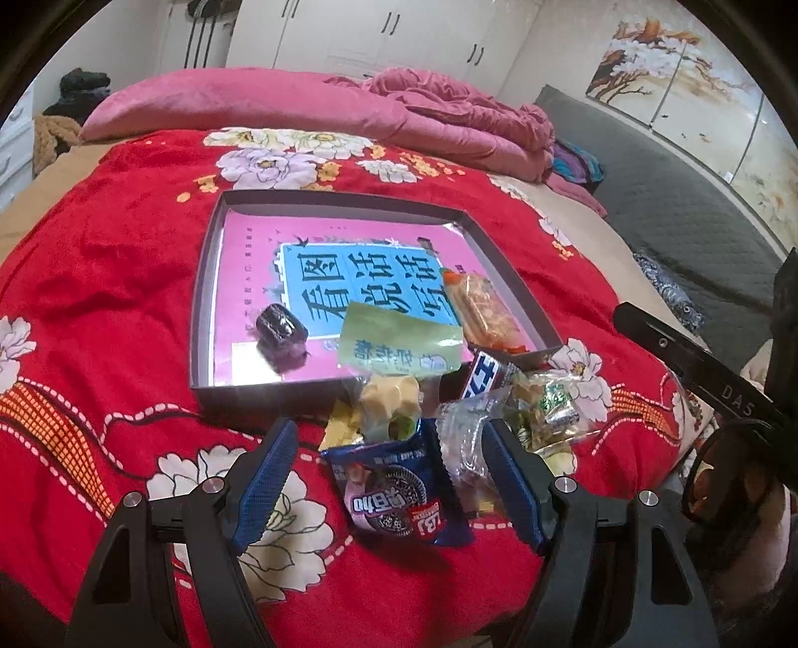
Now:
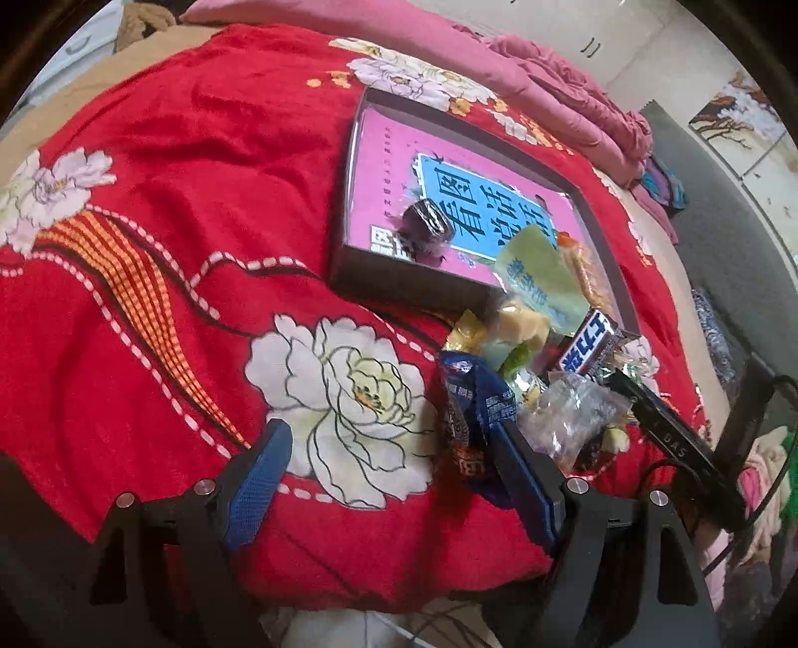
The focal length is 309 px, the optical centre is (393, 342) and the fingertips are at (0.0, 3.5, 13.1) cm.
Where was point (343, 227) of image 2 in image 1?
[192, 369]
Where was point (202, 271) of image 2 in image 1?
[104, 430]
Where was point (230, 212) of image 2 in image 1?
[115, 370]
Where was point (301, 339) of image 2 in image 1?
[184, 473]
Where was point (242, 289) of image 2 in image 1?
[132, 440]
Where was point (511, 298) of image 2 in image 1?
[366, 380]
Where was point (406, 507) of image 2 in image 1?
[309, 596]
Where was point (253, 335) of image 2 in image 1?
[146, 478]
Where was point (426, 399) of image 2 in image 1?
[306, 500]
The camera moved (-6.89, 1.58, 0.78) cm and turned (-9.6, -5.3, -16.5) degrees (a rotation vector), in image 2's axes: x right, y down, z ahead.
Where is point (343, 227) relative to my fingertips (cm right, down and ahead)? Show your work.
In image 1: (192, 369)
Lens distortion: too large to triangulate
Estimated depth ≈ 14.0 cm
Right of the camera ≈ -2.4 cm
Down from the camera ≈ -5.5 cm
From the fingertips = (right, down, depth) - fingertips = (-2.4, -5.5, 14.0) - (0.0, 3.5, 13.1) = (-2.4, -9.0, 0.9) cm
If I closed now, would that point be between the fingertips? no
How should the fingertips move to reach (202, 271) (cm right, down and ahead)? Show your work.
In image 1: (104, 430)
Lens distortion: too large to triangulate
Estimated depth ≈ 11.9 cm
Right of the camera ≈ -8.7 cm
Down from the camera ≈ -3.2 cm
From the fingertips = (right, down, depth) - fingertips = (-8.7, -3.2, 11.9) - (0.0, 3.5, 13.1) = (-8.7, -6.7, -1.2) cm
If I closed now, would that point be between the fingertips? no
